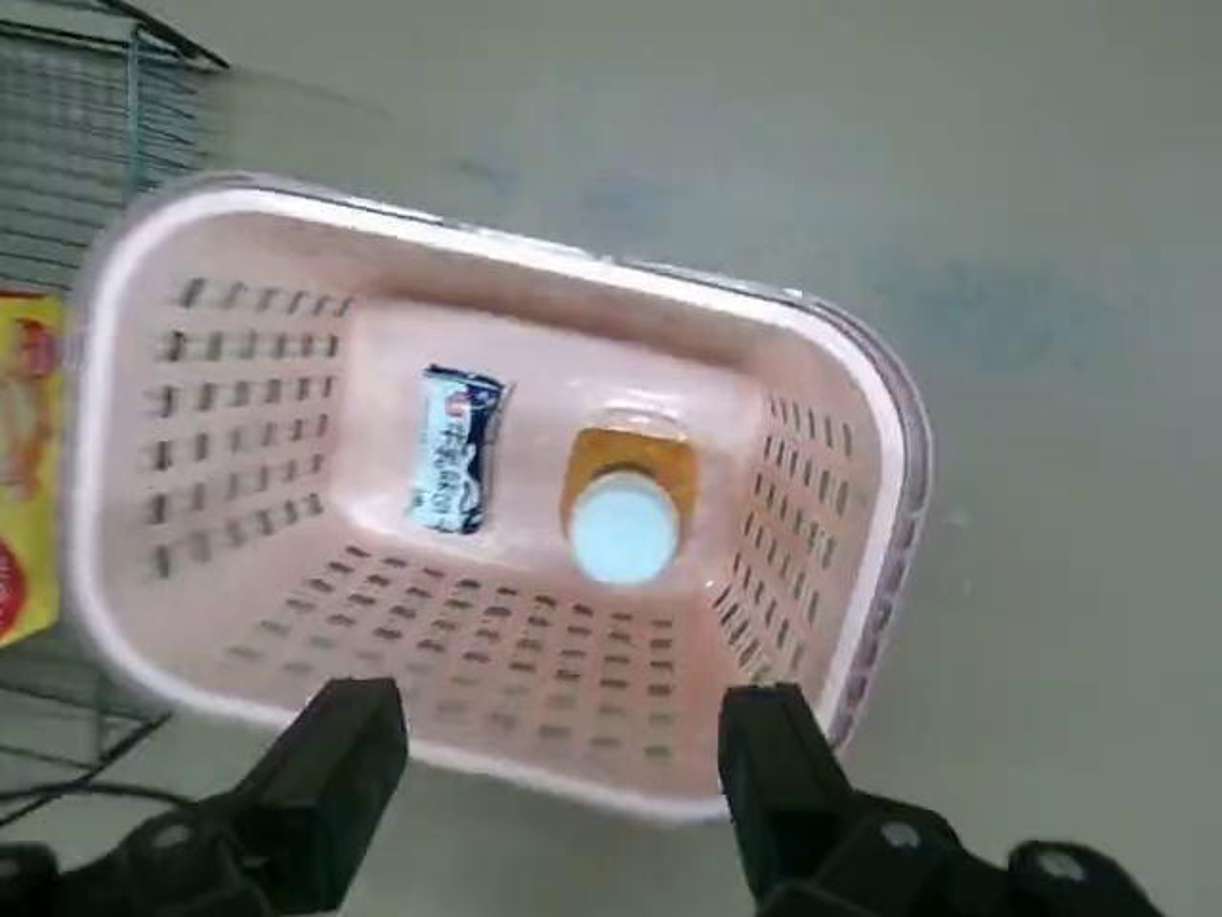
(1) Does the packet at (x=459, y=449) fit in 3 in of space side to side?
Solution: yes
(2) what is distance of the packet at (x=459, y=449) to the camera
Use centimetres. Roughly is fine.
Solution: It's 40 cm away.
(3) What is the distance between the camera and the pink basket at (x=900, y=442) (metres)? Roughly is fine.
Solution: I'd estimate 0.24 m.
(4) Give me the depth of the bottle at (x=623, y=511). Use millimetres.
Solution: 261 mm.
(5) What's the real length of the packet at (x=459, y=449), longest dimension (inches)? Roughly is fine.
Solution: 4 in end to end.
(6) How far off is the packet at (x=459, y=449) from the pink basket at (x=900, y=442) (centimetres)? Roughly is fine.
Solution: Roughly 24 cm in a straight line.
